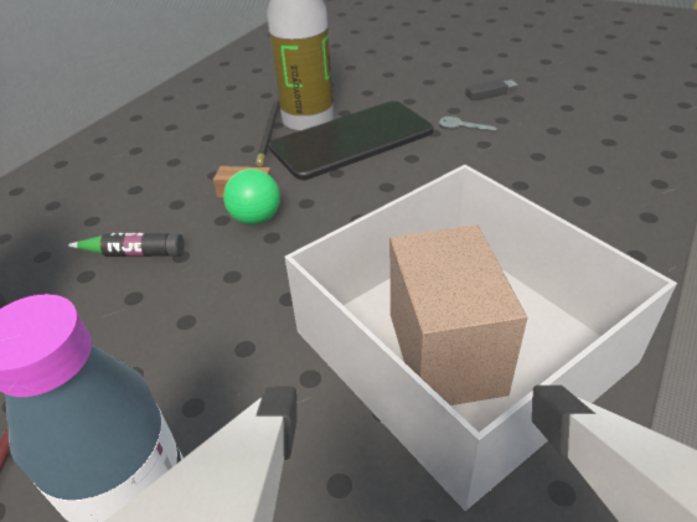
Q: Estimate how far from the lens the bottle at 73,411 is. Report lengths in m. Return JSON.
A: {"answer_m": 0.178}
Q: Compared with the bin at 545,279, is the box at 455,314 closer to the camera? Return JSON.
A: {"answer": true}
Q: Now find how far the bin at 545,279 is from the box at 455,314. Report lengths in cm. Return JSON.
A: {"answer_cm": 11.4}
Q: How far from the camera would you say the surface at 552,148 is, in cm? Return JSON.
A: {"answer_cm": 51.0}
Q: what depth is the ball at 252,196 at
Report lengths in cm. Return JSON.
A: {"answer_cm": 42.0}
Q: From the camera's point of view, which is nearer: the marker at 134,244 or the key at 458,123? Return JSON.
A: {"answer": "marker"}
